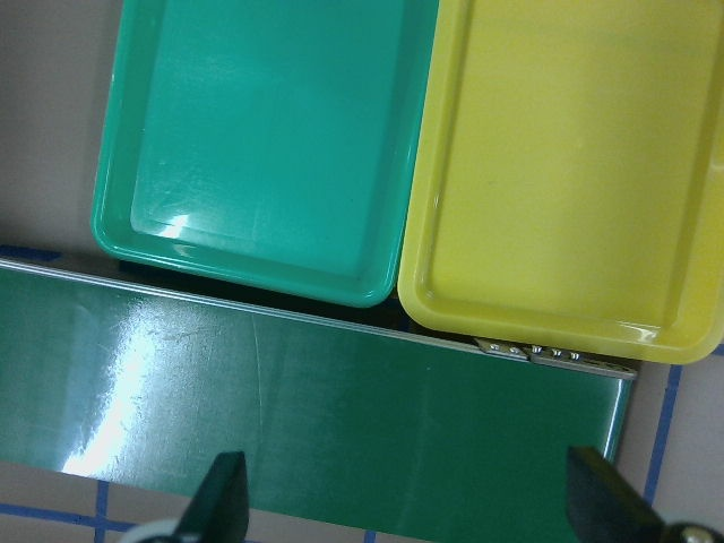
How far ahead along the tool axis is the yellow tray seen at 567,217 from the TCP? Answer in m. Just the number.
0.286
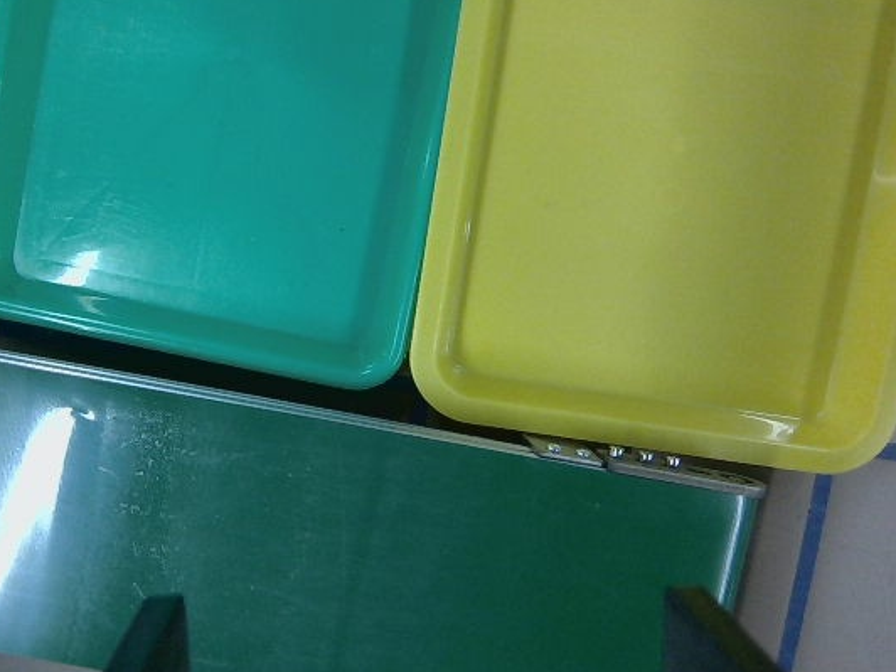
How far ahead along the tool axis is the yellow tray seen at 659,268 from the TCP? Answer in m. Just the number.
0.287
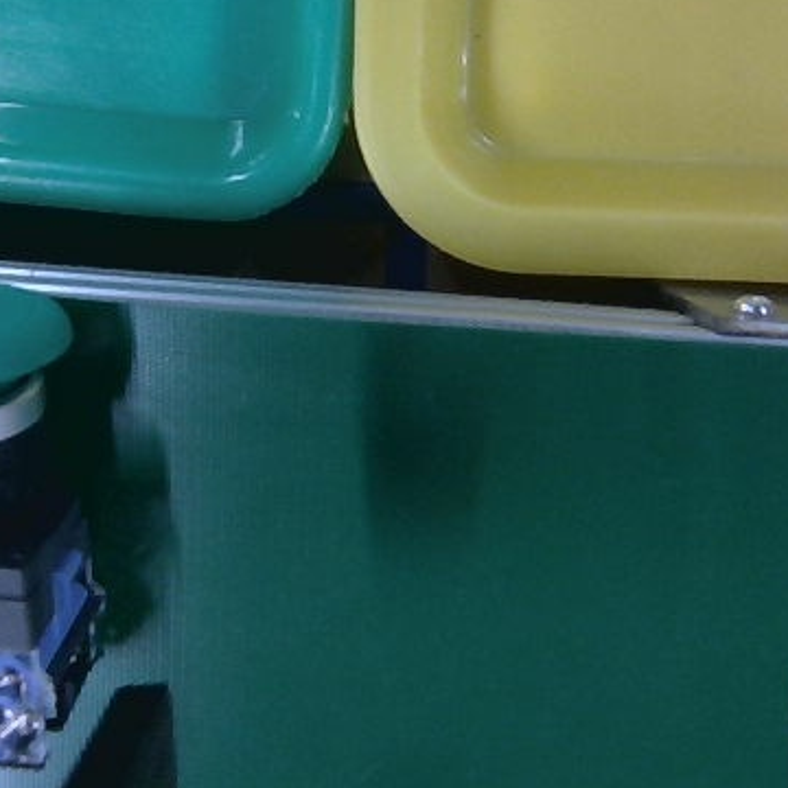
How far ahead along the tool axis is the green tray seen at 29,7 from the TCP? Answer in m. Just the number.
0.088
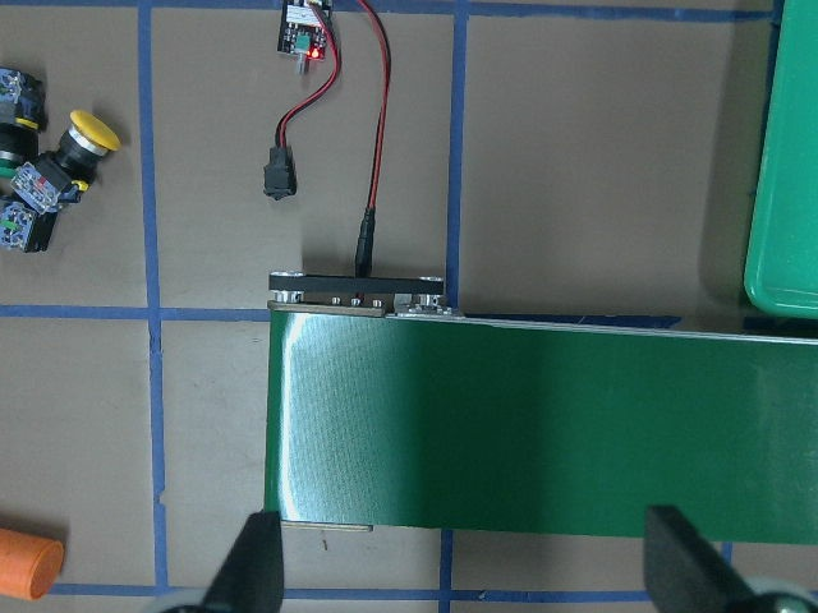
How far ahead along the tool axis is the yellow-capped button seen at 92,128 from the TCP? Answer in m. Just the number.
0.285
